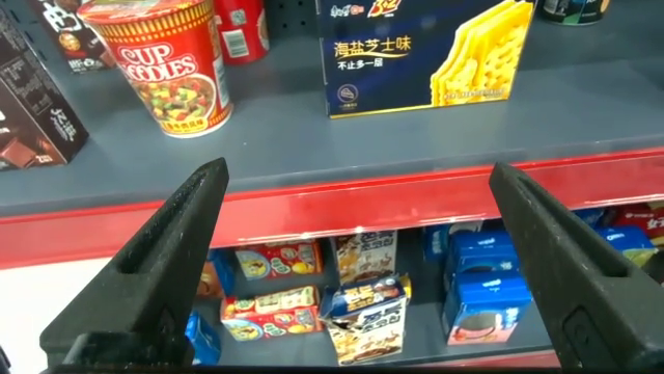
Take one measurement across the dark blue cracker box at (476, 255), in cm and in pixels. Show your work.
True size ≈ 6.3 cm
Edges: (470, 233), (481, 272)
Size in pixels = √((481 − 470)² + (272 − 233)²) = 41 px
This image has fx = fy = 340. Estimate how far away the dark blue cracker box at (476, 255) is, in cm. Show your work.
Distance from the camera = focal length × true size / size in pixels = 340 × 6.3 / 41 = 52.2 cm
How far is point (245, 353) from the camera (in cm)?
57.2
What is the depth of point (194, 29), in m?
0.246
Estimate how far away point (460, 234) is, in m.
0.560
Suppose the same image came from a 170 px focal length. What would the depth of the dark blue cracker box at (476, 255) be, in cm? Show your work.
Distance from the camera = focal length × true size / size in pixels = 170 × 6.3 / 41 = 26.1 cm
